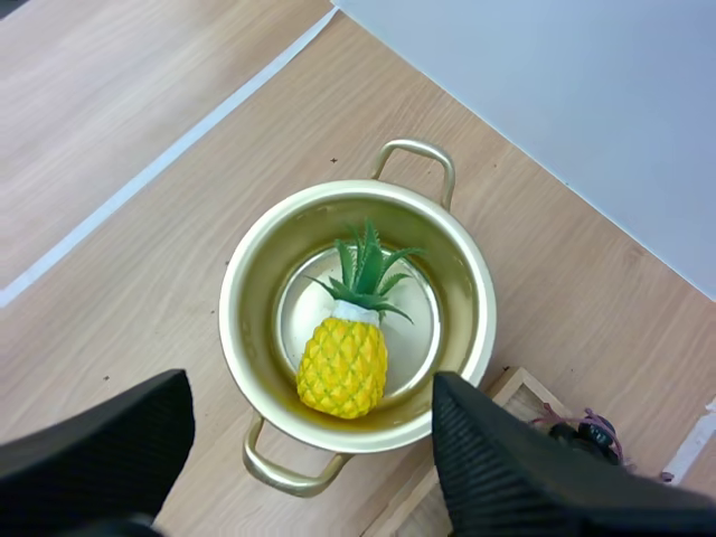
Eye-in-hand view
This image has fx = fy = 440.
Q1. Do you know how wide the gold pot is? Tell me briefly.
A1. In reality, the gold pot is 164 mm wide.

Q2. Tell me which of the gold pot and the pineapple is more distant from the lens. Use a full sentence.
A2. Of the two, the gold pot and the pineapple, the farther is the gold pot.

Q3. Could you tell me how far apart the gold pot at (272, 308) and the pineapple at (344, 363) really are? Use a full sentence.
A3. The distance separating the gold pot at (272, 308) and the pineapple at (344, 363) is roughly 79 mm.

